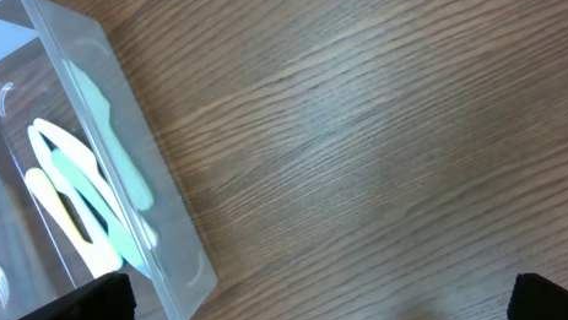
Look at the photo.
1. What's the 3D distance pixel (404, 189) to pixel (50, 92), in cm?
37.1 cm
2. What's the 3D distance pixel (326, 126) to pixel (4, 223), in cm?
37.7 cm
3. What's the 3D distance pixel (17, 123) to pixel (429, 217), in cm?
43.4 cm
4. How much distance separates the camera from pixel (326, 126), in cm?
36.0 cm
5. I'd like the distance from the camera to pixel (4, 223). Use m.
0.465 m
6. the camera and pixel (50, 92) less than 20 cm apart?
no
